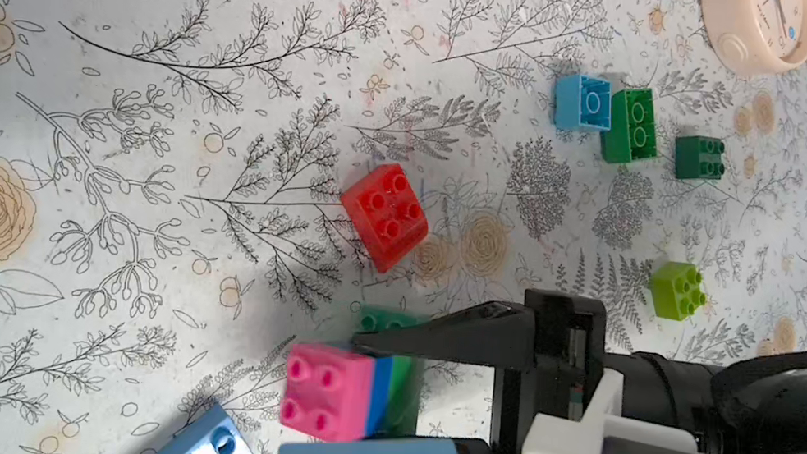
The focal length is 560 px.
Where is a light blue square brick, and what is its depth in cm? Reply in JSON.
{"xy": [579, 93], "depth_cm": 35.9}
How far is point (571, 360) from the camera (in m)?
0.222
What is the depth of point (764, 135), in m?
0.521
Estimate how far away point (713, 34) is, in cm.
47.2
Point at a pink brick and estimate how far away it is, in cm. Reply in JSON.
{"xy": [327, 373], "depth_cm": 22.5}
